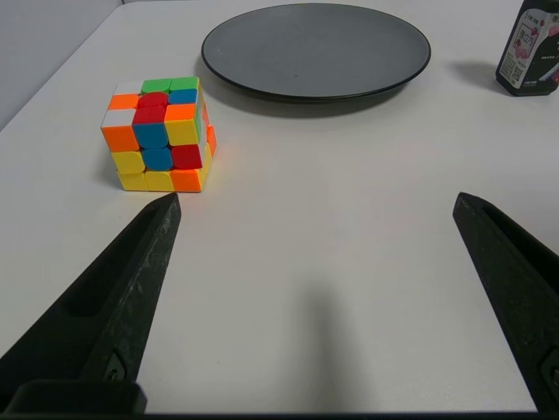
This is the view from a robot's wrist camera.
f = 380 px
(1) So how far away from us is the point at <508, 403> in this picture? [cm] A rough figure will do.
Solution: It's about 16 centimeters away.
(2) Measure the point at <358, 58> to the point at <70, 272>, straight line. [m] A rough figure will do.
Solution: 0.32 meters or so.
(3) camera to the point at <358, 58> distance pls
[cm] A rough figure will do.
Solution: Around 38 centimeters.
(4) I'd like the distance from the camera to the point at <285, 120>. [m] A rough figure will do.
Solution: The point at <285, 120> sits about 0.32 meters away.
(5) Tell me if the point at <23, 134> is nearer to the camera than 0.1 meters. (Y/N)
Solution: N
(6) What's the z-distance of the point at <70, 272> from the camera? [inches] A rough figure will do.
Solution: The point at <70, 272> sits about 9 inches away.
